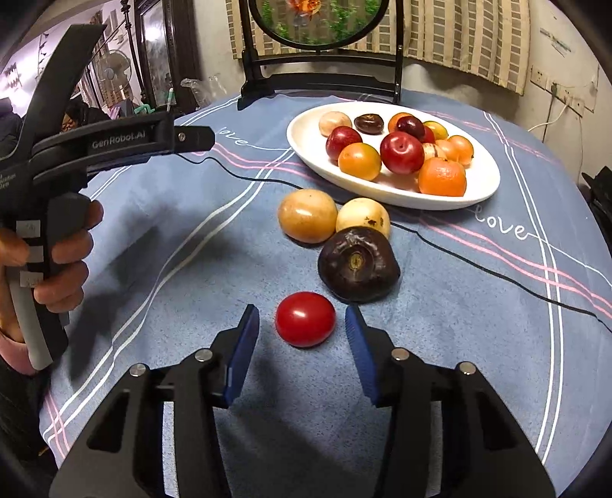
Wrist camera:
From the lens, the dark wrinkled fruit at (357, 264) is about 5.1in away.
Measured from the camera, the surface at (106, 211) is 9.7in away.
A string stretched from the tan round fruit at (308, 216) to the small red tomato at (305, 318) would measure 3.0in.
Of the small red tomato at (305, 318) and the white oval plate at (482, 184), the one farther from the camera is the white oval plate.
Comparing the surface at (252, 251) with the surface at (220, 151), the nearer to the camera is the surface at (252, 251).
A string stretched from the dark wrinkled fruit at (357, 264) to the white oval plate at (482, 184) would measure 7.4in.
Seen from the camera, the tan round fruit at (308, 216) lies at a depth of 6.4in.
